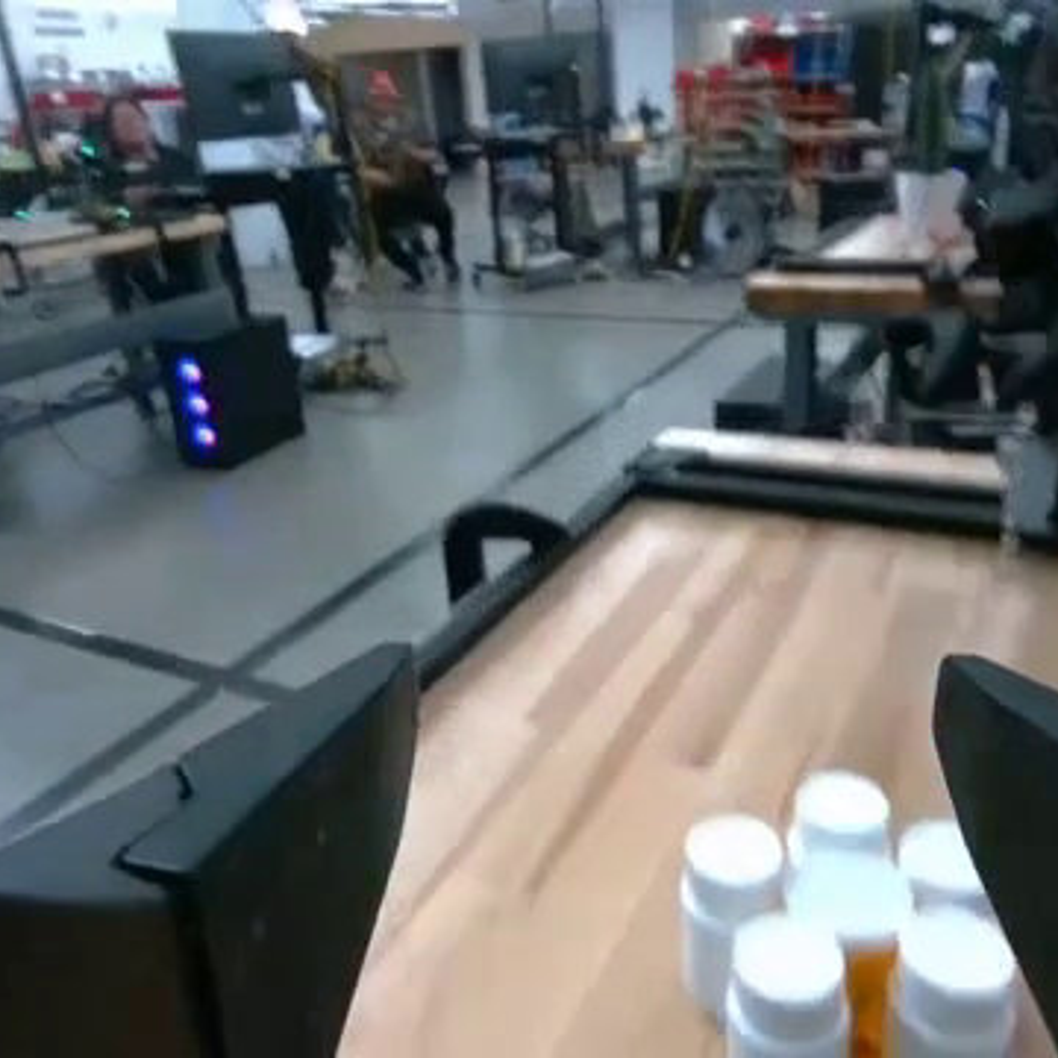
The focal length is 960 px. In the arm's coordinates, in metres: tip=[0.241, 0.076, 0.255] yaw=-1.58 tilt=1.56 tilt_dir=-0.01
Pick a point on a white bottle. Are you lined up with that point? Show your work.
White bottle: at (786, 1003)
Going straight down, the gripper lands: below the picture
Error right in the picture ≈ 0.035 m
Error up in the picture ≈ 0.127 m
Picture right, in the arm's axes = (cos(yaw), sin(yaw)) = (cos(-1.58), sin(-1.58)) = (-0.009, -1.000)
Picture up, in the arm's axes = (-sin(yaw), cos(yaw)) = (1.000, -0.009)
Move = error right × picture right + error up × picture up = 0.035 × (-0.009, -1.000) + 0.127 × (1.000, -0.009) = (0.127, -0.036) m
Target = tip + move = (0.241, 0.076) + (0.127, -0.036) = (0.368, 0.040) m
Distance to move = √(0.127² + (-0.036)²) = 0.132 m
Lined up (within 0.02 m)? 0.132 ≥ 0.02, so no
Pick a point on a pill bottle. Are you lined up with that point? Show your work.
Pill bottle: at (733, 847)
Going straight down, the gripper lands: below the picture
Error right in the picture ≈ 0.027 m
Error up in the picture ≈ 0.194 m
Picture right, in the arm's axes = (cos(yaw), sin(yaw)) = (cos(-1.58), sin(-1.58)) = (-0.009, -1.000)
Picture up, in the arm's axes = (-sin(yaw), cos(yaw)) = (1.000, -0.009)
Move = error right × picture right + error up × picture up = 0.027 × (-0.009, -1.000) + 0.194 × (1.000, -0.009) = (0.194, -0.029) m
Target = tip + move = (0.241, 0.076) + (0.194, -0.029) = (0.435, 0.047) m
Distance to move = √(0.194² + (-0.029)²) = 0.196 m
Lined up (within 0.02 m)? 0.196 ≥ 0.02, so no
